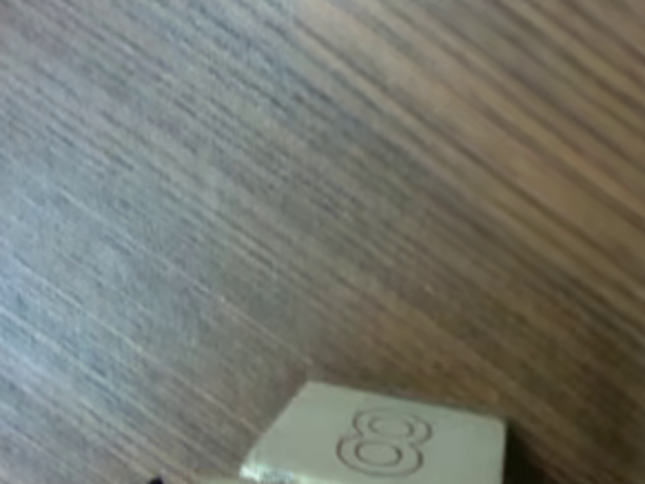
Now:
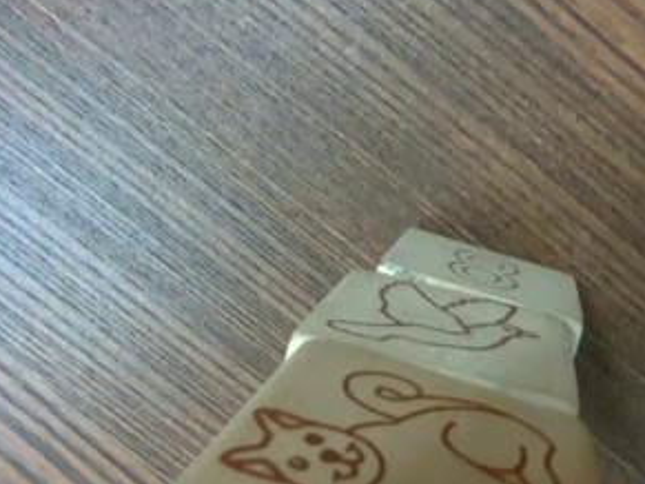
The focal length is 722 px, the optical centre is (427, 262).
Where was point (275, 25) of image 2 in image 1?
[121, 169]
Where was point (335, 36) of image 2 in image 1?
[189, 180]
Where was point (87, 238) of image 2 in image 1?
out of view
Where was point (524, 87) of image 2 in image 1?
[407, 230]
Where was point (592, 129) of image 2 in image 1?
[490, 275]
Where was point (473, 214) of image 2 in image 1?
[363, 372]
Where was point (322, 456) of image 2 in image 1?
moved
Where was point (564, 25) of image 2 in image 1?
[447, 158]
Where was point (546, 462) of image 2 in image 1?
moved
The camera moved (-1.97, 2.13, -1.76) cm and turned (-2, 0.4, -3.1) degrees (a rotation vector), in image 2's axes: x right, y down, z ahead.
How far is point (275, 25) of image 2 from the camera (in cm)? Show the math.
Same point in image 1: (121, 169)
Lens distortion: small
Without the rotation = (121, 169) rotated by (2, -0.4, 3.1) degrees = (120, 126)
Parallax in x = 120 − 275 = -155 px
Pixels from centre = 120 − 427 = -307 px
Depth = (focal length × move right − pixels from centre × move ahead) ÷ parallax = (722 × (-1.97) − (-307) × (-1.76)) ÷ (-155) = (-1422.34 − 540.32) ÷ (-155) = -1962.66 ÷ (-155) = 12.7 cm
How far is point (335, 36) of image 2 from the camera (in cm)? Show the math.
Same point in image 1: (189, 180)
Lens distortion: small
Without the rotation = (189, 180) rotated by (2, -0.4, 3.1) degrees = (188, 141)
Parallax in x = 188 − 335 = -147 px
Pixels from centre = 188 − 427 = -239 px
Depth = (focal length × move right − pixels from centre × move ahead) ÷ parallax = (722 × (-1.97) − (-239) × (-1.76)) ÷ (-147) = (-1422.34 − 420.64) ÷ (-147) = -1842.98 ÷ (-147) = 12.5 cm
